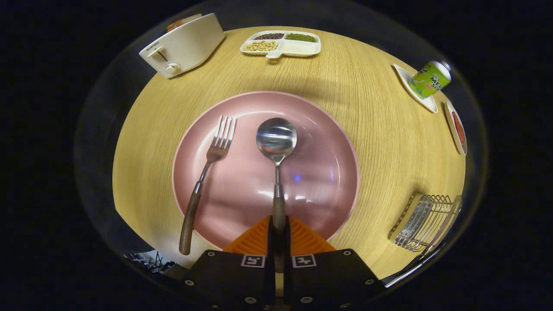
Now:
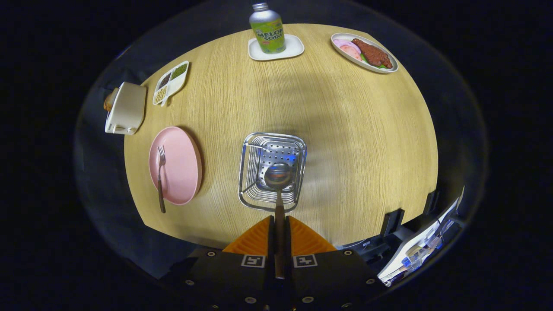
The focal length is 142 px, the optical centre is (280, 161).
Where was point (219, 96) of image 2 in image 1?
[381, 107]
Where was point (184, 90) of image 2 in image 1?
[313, 61]
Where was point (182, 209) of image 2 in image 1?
hidden
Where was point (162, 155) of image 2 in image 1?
[226, 142]
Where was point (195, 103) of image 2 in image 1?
[342, 91]
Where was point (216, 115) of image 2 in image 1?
[378, 132]
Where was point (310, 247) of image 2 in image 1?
on the gripper
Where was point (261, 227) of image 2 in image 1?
on the gripper
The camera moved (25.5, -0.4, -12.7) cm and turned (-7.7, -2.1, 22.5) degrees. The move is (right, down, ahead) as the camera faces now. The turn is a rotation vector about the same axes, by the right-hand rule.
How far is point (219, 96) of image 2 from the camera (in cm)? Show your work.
Match in image 1: (381, 107)
Lens distortion: too large to triangulate
Estimated depth: about 27.5 cm
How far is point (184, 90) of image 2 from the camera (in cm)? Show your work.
Match in image 1: (313, 61)
Lens distortion: too large to triangulate
Estimated depth: about 28.5 cm
